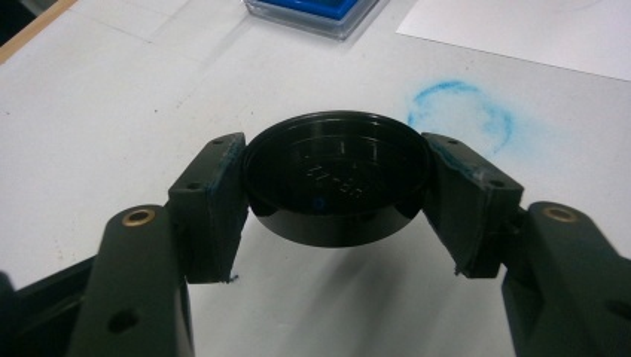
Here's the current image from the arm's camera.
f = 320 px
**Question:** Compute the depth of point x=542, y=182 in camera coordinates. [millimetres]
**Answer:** From the lens, point x=542, y=182 is about 131 millimetres away.

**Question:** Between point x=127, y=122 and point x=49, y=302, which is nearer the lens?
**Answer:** Checking point x=49, y=302 against point x=127, y=122, the one with less depth is point x=49, y=302.

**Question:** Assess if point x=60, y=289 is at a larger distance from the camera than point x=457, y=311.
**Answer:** No.

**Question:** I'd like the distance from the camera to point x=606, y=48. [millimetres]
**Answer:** The camera sees point x=606, y=48 at a depth of 152 millimetres.

